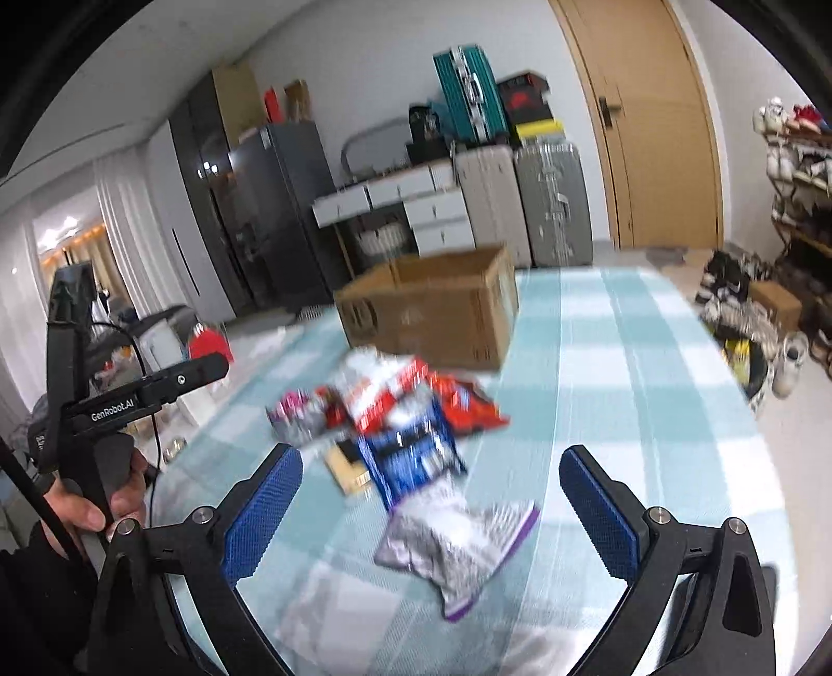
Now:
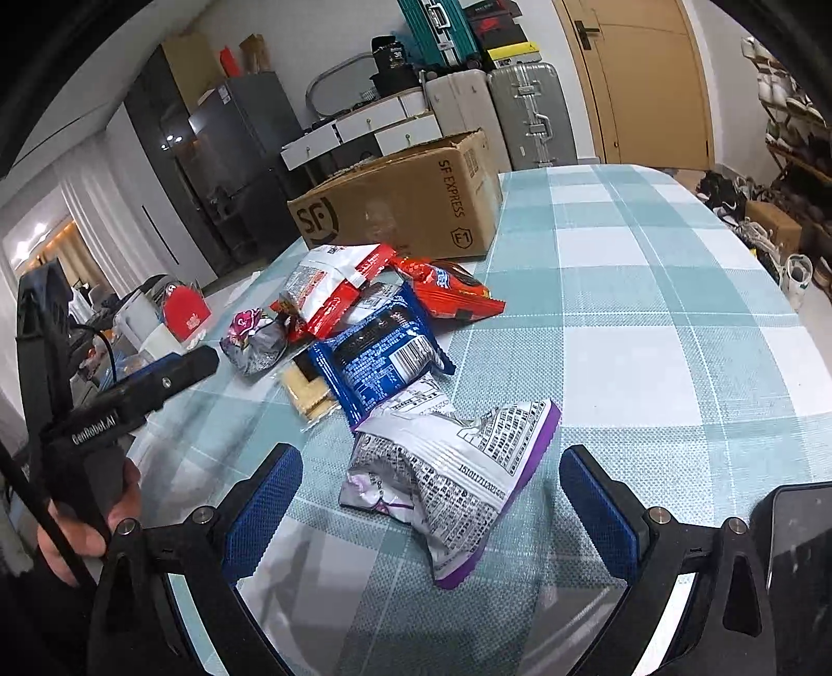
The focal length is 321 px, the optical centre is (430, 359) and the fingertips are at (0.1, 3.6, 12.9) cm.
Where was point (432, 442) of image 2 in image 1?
[451, 525]
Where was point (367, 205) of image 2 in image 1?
[404, 312]
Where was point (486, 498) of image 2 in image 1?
[484, 564]
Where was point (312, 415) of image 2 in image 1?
[352, 491]
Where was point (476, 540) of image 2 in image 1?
[475, 590]
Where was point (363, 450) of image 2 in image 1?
[396, 524]
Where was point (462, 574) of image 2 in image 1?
[463, 612]
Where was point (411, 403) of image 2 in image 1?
[435, 495]
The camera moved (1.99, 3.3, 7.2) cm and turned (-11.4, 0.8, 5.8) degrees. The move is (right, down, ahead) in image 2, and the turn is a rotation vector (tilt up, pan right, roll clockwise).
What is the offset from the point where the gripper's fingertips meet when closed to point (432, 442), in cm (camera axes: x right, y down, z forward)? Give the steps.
In image 1: (451, 525)
Lens distortion: too large to triangulate
Estimated depth: about 13.6 cm
Right of the camera = (x - centre x) * depth / focal length = (432 - 430) * 13.6 / 321 = 0.1 cm
Down from the camera = (y - centre y) * depth / focal length = (442 - 359) * 13.6 / 321 = 3.5 cm
From the fingertips = (right, down, depth) - fingertips = (0.1, 3.5, 13.6) - (0.1, 3.6, 12.9) = (0.0, -0.1, 0.7) cm
Between the fingers? maybe
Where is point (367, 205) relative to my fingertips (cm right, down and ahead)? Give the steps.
In image 1: (404, 312)
Lens distortion: too large to triangulate
Estimated depth: about 30.1 cm
Right of the camera: about -6.6 cm
Down from the camera: about -16.0 cm
From the fingertips = (right, down, depth) - fingertips = (-6.6, -16.0, 30.1) - (0.1, 3.6, 12.9) = (-6.7, -19.6, 17.2) cm
Between the fingers? no
